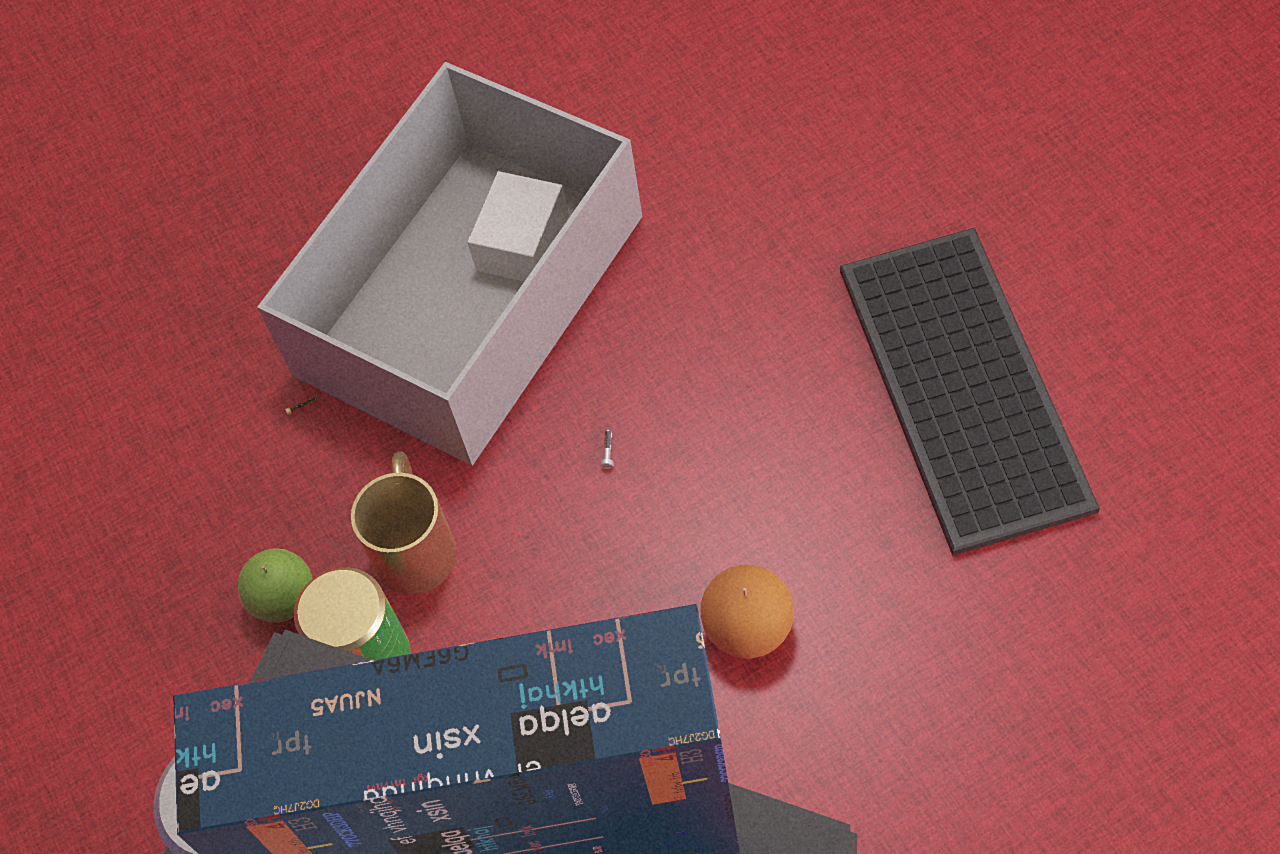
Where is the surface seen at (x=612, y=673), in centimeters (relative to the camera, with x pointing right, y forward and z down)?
(-1.0, 68.0, 9.0)

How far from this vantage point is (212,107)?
74.27 inches

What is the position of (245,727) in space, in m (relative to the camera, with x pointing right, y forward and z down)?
(-0.144, 0.683, 0.110)

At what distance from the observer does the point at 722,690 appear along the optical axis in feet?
5.063

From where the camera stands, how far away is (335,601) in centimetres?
149.2

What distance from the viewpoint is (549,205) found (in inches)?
67.99

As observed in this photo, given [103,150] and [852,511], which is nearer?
[852,511]

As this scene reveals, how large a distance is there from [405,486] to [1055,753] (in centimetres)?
57.7

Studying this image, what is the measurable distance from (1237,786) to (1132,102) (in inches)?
26.45

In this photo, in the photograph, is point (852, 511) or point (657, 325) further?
point (657, 325)

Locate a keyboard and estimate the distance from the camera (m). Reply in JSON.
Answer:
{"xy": [967, 392], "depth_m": 1.634}

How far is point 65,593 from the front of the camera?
1642 millimetres

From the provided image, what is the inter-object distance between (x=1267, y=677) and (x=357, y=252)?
87.6cm

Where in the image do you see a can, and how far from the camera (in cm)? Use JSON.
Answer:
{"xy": [350, 615], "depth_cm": 148.5}

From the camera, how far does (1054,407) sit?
162.4 cm

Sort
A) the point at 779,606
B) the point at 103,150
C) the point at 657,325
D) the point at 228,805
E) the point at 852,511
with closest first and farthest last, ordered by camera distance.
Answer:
the point at 228,805, the point at 779,606, the point at 852,511, the point at 657,325, the point at 103,150

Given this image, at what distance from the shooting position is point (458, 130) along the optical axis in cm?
180.1

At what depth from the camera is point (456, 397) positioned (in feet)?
5.159

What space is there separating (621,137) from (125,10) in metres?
0.622
